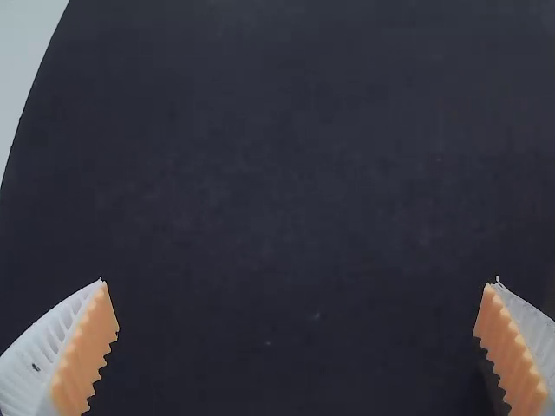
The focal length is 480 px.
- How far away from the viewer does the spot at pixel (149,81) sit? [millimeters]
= 431
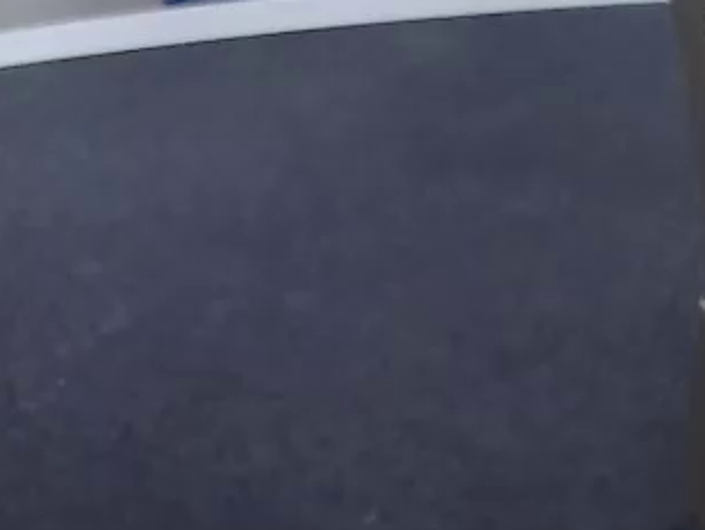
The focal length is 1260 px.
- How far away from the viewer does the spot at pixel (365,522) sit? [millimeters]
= 433
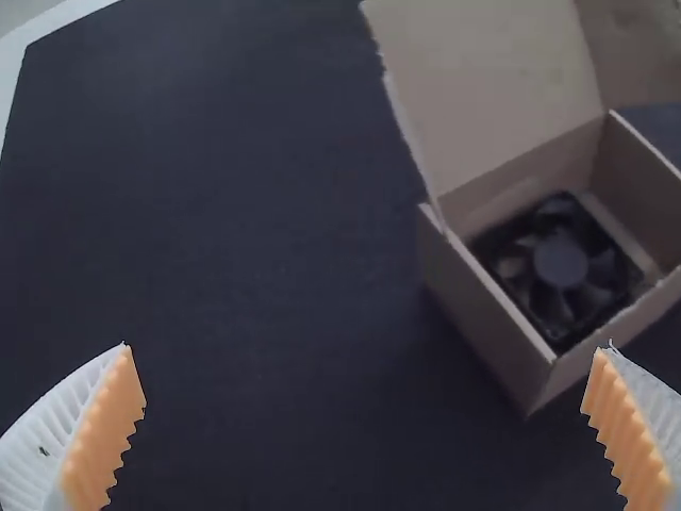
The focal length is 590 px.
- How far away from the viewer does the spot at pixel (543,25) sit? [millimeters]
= 344
